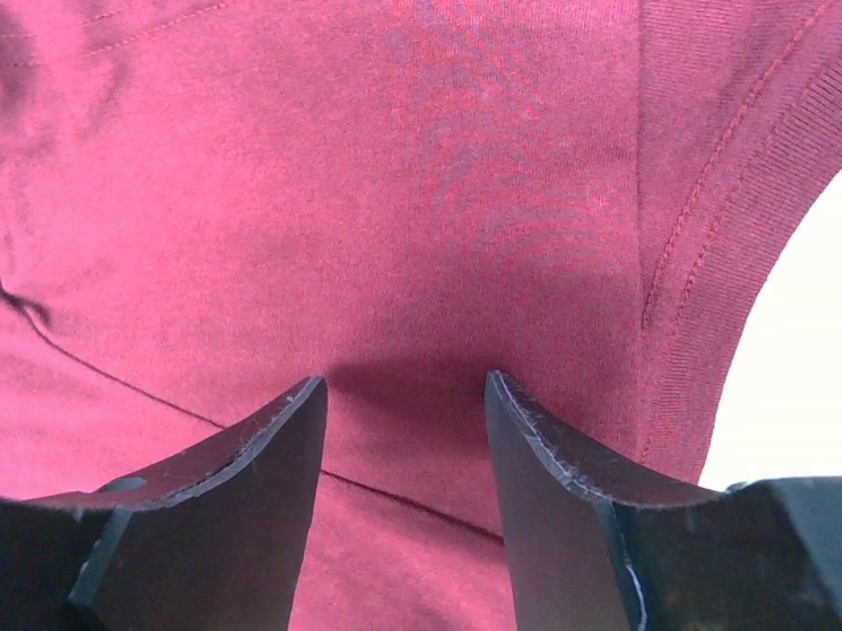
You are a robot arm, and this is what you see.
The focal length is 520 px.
left/right distance from the fingertips to the cloth seen at x=329, y=171
Use millimetres. -> 20 mm to the left, roughly.
How far does the hand have to reach forward to get level with the cloth seen at x=329, y=171? Use millimetres. -> Looks like 40 mm.
How big is the sideways gap from the hand to the ribbed hem seen at x=697, y=303, and which way? Use millimetres. -> I'd say 72 mm to the right.
Estimate the camera's range to the ribbed hem seen at x=697, y=303. Use millimetres. -> I'd say 125 mm.
